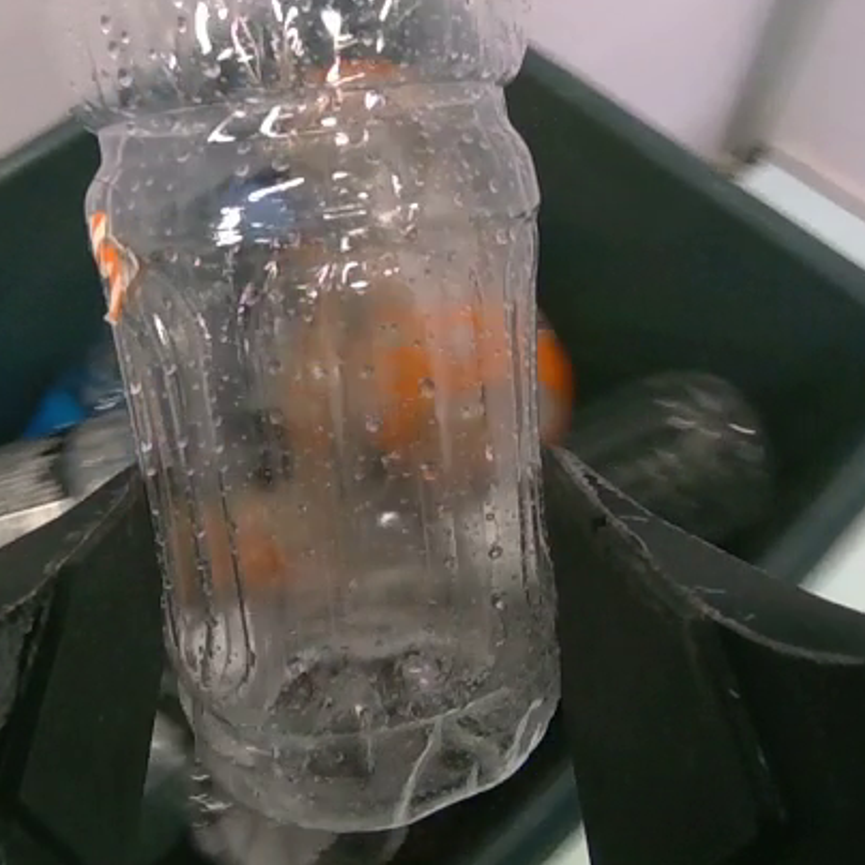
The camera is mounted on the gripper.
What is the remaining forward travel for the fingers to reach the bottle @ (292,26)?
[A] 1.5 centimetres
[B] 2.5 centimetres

B

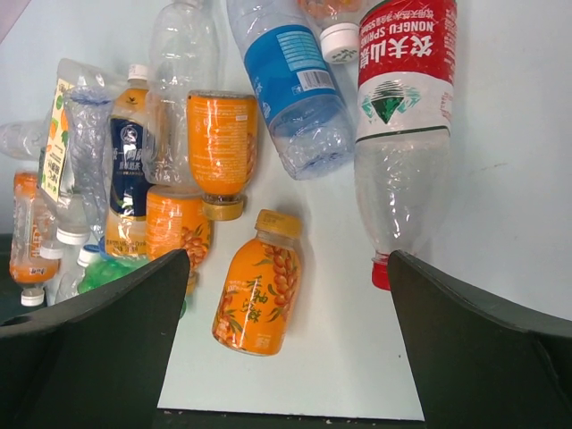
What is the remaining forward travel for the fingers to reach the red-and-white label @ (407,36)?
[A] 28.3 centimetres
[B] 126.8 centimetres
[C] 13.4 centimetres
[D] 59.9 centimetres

C

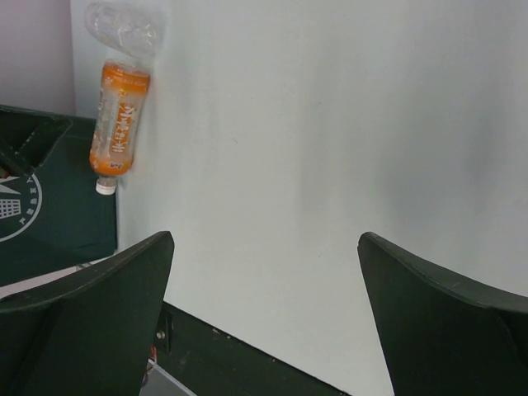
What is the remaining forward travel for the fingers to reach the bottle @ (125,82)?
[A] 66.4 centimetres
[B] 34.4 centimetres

B

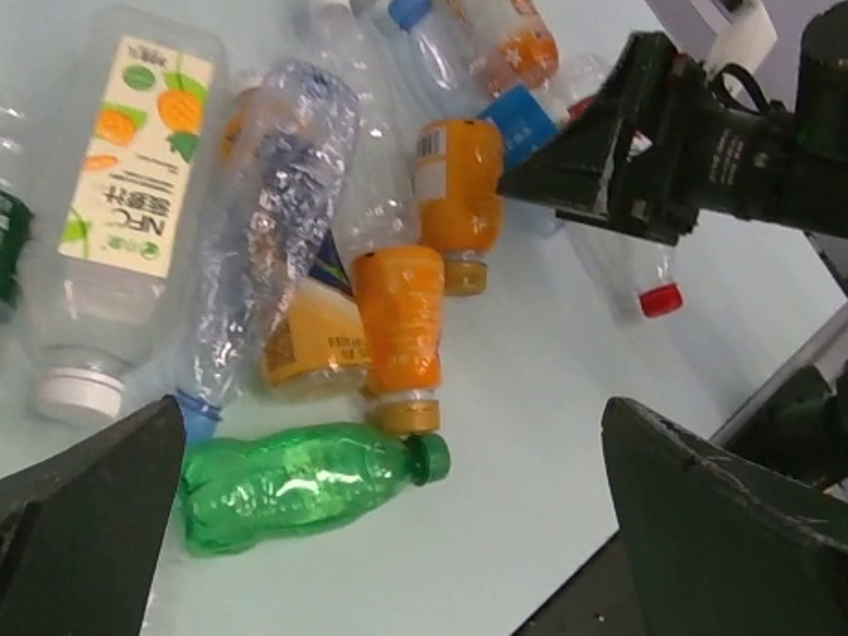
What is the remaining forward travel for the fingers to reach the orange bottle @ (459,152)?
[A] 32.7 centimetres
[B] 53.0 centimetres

A

